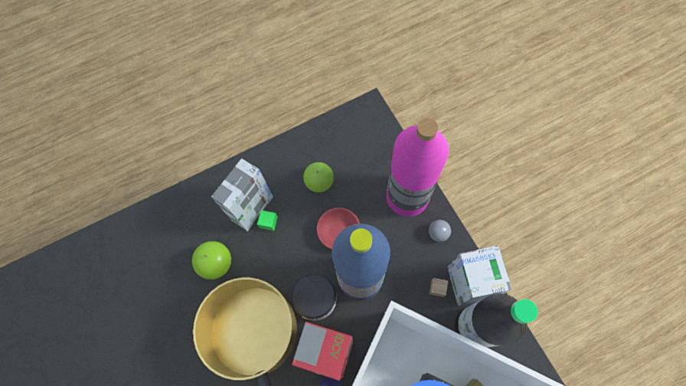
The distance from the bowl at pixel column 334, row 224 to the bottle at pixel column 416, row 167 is 278 mm.
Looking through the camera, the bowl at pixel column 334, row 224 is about 991 mm away.
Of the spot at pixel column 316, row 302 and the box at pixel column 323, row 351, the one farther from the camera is the spot at pixel column 316, row 302.
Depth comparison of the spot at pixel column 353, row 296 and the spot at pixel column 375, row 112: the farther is the spot at pixel column 375, row 112.
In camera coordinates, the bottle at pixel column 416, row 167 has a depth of 769 mm.
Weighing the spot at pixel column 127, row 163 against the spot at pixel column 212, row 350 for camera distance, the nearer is the spot at pixel column 212, row 350.
